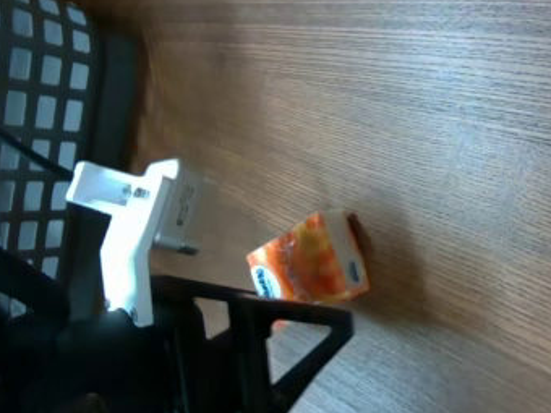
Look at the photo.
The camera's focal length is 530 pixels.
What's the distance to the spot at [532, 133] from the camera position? 0.237 metres
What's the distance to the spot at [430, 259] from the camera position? 0.278 metres
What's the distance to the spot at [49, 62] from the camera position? 0.456 metres
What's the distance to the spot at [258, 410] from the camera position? 0.232 metres
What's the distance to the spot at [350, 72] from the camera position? 0.323 metres
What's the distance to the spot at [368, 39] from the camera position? 0.313 metres
